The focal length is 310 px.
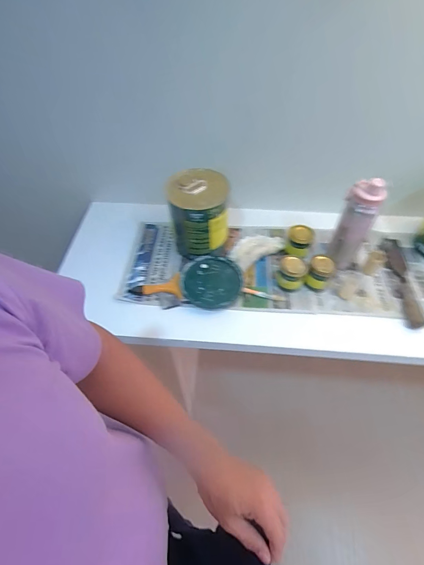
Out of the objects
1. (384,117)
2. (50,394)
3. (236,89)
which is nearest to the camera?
(50,394)

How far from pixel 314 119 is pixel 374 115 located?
0.18 meters

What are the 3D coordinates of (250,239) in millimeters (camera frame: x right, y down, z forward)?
(112, -124, 919)

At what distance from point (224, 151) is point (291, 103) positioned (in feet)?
0.61

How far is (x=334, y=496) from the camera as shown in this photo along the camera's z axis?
1186mm

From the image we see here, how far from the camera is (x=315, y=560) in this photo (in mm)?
1083

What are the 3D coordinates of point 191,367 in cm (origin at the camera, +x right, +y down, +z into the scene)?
(-8.9, 36.8, 136.0)

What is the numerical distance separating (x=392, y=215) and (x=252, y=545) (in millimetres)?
940

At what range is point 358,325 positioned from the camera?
0.77m

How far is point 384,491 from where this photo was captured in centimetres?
117.6

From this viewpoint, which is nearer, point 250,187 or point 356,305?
point 356,305

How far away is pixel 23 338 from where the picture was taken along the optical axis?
0.25 metres

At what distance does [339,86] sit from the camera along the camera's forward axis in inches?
24.04

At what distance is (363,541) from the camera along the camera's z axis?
3.559 feet

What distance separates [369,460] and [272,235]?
998 millimetres

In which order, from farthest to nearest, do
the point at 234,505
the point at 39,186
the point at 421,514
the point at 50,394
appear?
the point at 421,514 → the point at 39,186 → the point at 234,505 → the point at 50,394

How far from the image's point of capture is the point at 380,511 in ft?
3.72

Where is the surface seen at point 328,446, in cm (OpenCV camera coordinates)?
(47.6, 67.2, 128.3)

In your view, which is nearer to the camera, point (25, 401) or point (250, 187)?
point (25, 401)

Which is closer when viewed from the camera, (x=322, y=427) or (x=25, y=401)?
(x=25, y=401)

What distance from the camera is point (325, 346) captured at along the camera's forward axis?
74.0cm

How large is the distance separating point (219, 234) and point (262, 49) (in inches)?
18.17

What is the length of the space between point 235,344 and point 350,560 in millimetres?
944
